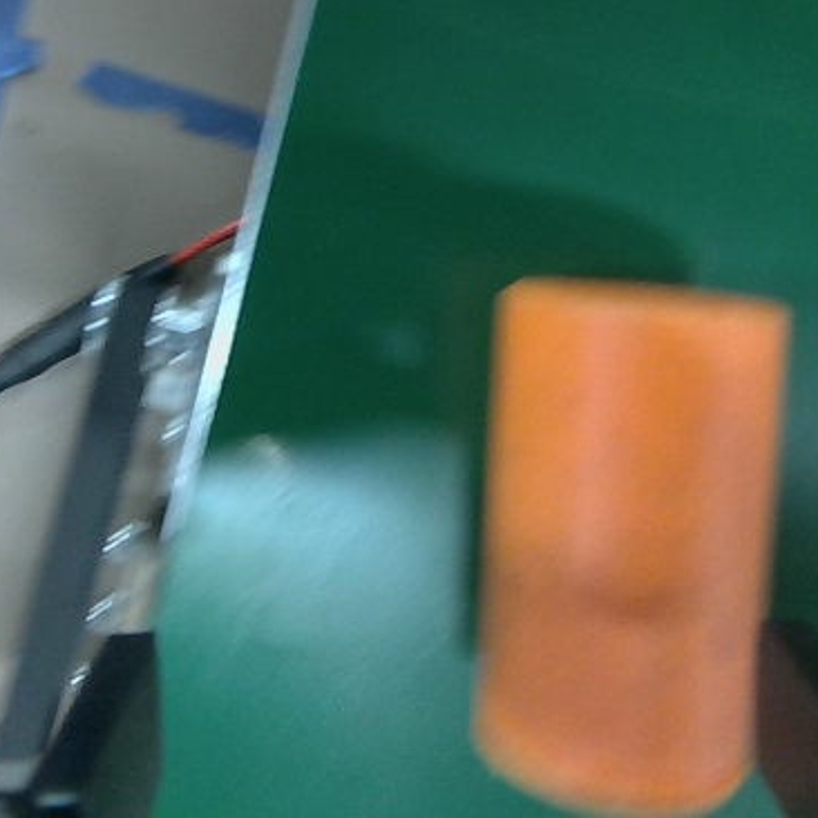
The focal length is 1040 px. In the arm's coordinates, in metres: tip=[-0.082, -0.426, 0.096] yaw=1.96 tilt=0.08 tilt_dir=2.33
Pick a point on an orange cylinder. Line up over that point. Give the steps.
Orange cylinder: at (638, 394)
Spot straight below the gripper: (419, 569)
Error right in the picture ≈ 0.035 m
Error up in the picture ≈ 0.038 m
Picture right, in the arm's axes = (cos(yaw), sin(yaw)) = (cos(1.96), sin(1.96)) = (-0.379, 0.925)
Picture up, in the arm's axes = (-sin(yaw), cos(yaw)) = (-0.925, -0.379)
Move = error right × picture right + error up × picture up = 0.035 × (-0.379, 0.925) + 0.038 × (-0.925, -0.379) = (-0.048, 0.018) m
New position = tip + move = (-0.082, -0.426) + (-0.048, 0.018) = (-0.130, -0.408) m
Length of the move = √((-0.048)² + 0.018²) = 0.051 m
Already lined up (within 0.02 m)? 0.051 ≥ 0.02, so no
